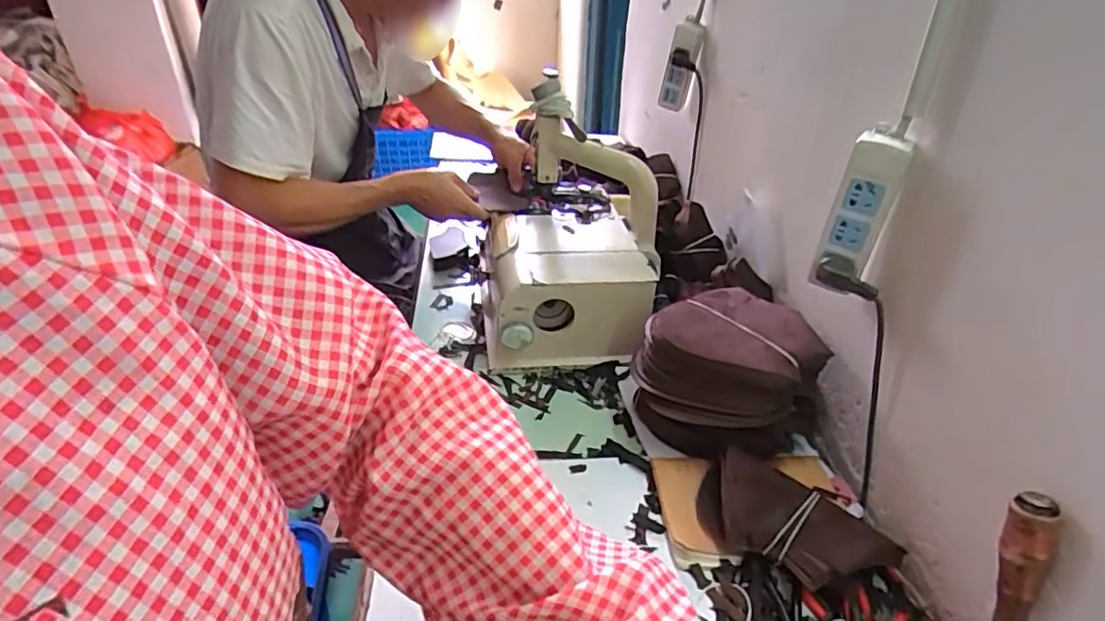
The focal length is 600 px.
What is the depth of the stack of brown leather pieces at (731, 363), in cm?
76.6
